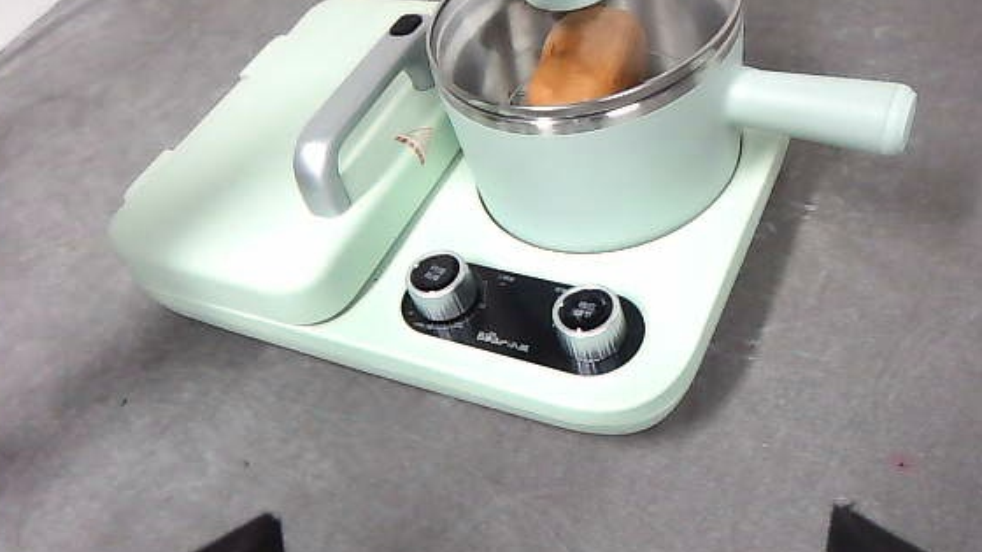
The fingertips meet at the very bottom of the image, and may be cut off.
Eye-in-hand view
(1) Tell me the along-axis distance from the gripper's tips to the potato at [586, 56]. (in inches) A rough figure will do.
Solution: 12 inches
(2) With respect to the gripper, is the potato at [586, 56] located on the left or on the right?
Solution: right
